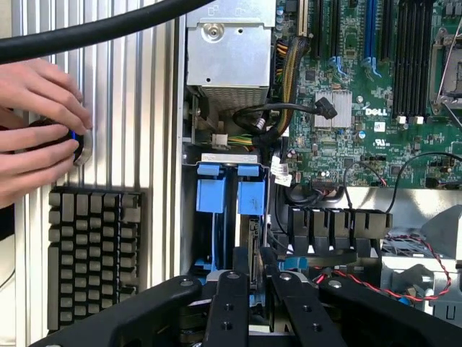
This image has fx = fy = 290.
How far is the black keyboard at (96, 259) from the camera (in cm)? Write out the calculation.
True span ≈ 11.9 cm
Edges: (48, 258), (137, 260)
Apparent span = sqrt((137 - 48)^2 + (260 - 258)^2) = 89 px
Distance from the camera = focal length * true span / apparent span = 290 * 11.9 / 89 = 38.8 cm
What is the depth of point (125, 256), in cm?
36.4
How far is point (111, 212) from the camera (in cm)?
36.2
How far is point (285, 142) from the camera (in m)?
0.308
